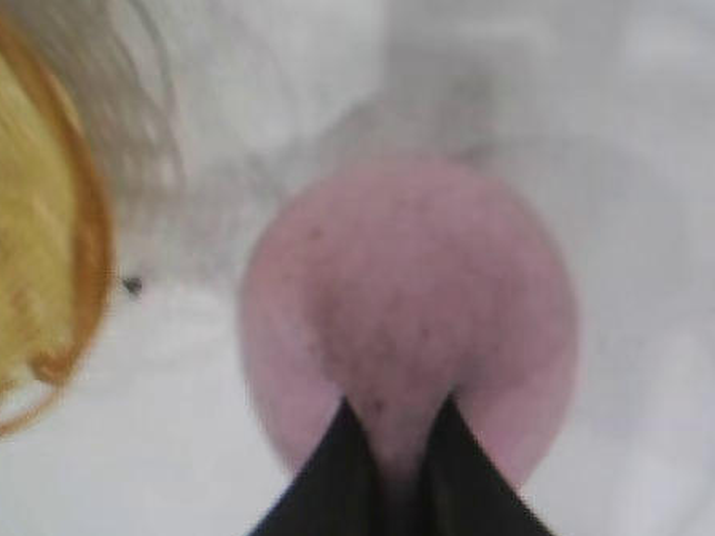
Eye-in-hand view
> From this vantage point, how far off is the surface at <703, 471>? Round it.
19 cm
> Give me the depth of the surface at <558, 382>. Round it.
18 cm
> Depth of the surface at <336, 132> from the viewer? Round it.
17 cm
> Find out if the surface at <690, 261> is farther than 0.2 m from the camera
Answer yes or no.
no
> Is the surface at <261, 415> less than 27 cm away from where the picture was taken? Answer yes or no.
yes
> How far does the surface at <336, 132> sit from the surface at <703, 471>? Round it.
12 cm
